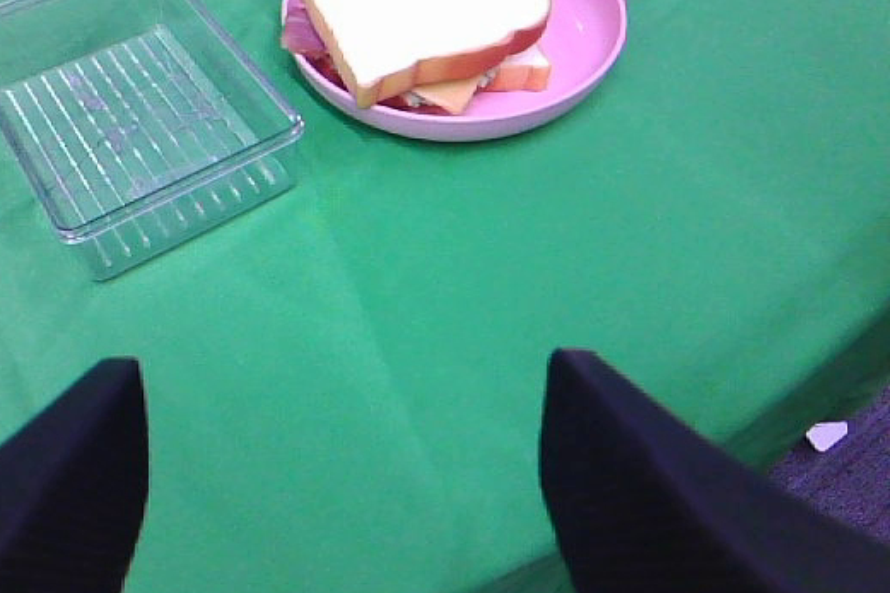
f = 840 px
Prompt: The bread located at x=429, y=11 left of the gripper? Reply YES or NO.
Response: NO

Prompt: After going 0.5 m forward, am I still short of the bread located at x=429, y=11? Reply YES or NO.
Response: NO

